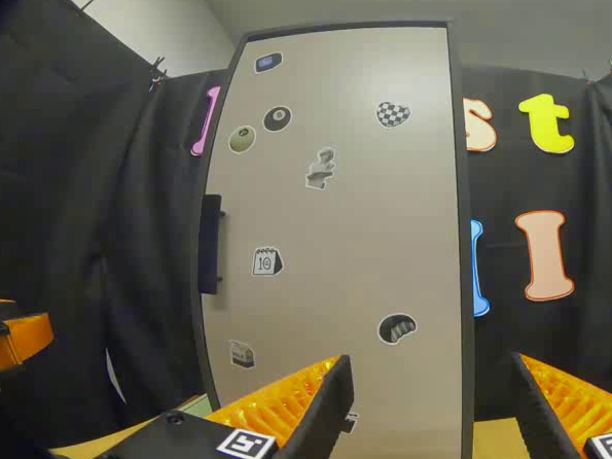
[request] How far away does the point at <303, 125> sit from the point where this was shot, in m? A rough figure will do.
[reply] The point at <303, 125> sits 0.45 m from the camera.
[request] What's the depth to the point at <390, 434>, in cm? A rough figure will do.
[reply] The point at <390, 434> is at a depth of 34 cm.
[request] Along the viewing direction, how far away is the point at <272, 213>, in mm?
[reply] Seen from the camera, the point at <272, 213> lies at a depth of 443 mm.
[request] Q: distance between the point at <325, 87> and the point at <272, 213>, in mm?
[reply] distance from the point at <325, 87> to the point at <272, 213> is roughly 217 mm
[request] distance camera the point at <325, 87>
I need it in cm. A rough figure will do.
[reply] The point at <325, 87> has a depth from the camera of 45 cm.
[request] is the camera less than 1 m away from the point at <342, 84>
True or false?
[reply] True
